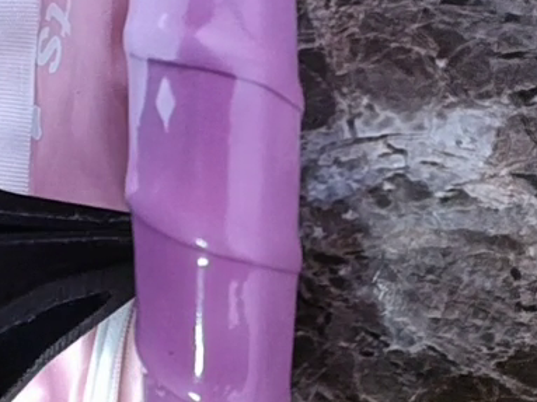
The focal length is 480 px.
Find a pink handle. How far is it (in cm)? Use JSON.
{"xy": [211, 32], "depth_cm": 5.8}
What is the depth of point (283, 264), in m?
0.068
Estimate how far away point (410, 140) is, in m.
0.078
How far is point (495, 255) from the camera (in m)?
0.072
